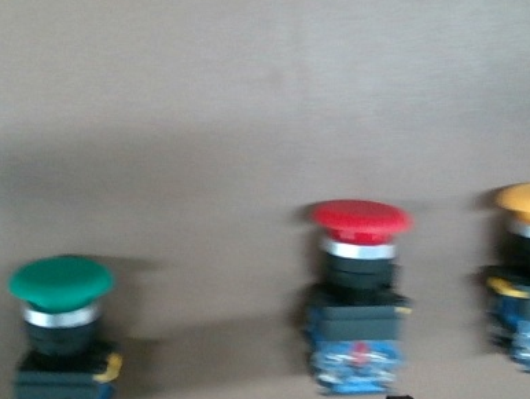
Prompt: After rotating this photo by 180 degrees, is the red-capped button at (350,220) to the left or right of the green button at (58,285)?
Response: left

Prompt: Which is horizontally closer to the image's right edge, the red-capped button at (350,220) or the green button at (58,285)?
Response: the red-capped button

